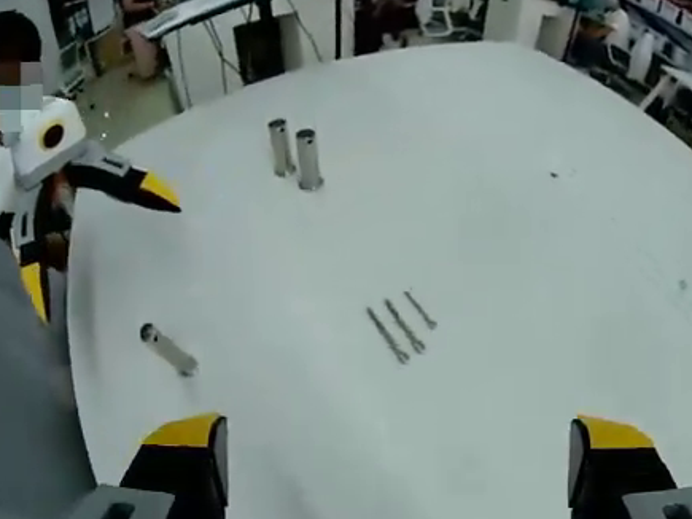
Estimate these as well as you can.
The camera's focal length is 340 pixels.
**Question:** Compute the depth of the surface at x=493, y=67 in camera coordinates.
Options: 104 cm | 60 cm
**Answer:** 60 cm

**Question:** Compute the depth of the surface at x=360, y=295 in camera coordinates.
Options: 63 cm | 27 cm | 41 cm
**Answer:** 27 cm

**Question:** Compute the depth of the surface at x=107, y=323 in camera coordinates.
Options: 26 cm | 51 cm | 97 cm
**Answer:** 26 cm

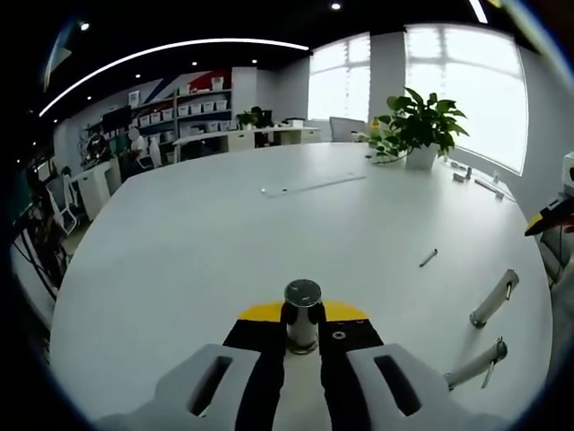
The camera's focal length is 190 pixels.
**Question:** Compute the depth of the surface at x=315, y=77 in camera coordinates.
Options: 1104 cm | 2012 cm | 332 cm | 606 cm
**Answer:** 332 cm

**Question:** Compute the depth of the surface at x=174, y=88 in camera coordinates.
Options: 154 cm | 330 cm | 709 cm | 72 cm
**Answer:** 330 cm

**Question:** Compute the depth of the surface at x=215, y=73 in camera coordinates.
Options: 76 cm | 369 cm | 35 cm | 168 cm
**Answer:** 369 cm

